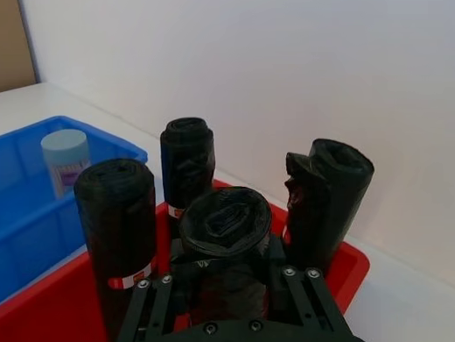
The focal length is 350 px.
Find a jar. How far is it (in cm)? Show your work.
Location: (65, 157)
Edge pixels: (48, 167), (89, 154)
Span in pixels = √((89 − 48)² + (167 − 154)²) = 43 px
Physical span ≈ 4.7 cm
Depth = focal length × physical span / span in pixels = 350 × 4.7 / 43 = 38.3 cm
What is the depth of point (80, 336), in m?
0.27
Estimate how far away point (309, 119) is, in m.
0.38
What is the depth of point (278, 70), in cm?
38.2
